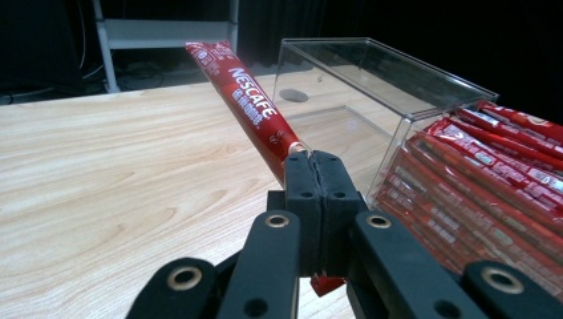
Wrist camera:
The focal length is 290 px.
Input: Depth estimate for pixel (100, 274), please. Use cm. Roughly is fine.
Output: About 20 cm.
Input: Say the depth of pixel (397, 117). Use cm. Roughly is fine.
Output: About 23 cm.
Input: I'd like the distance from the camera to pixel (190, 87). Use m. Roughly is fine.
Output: About 0.44 m.
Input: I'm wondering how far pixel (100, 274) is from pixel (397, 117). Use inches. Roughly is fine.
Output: About 10 in.
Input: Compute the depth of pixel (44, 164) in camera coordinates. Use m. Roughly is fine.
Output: About 0.27 m.
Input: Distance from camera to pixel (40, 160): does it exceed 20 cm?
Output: Yes.
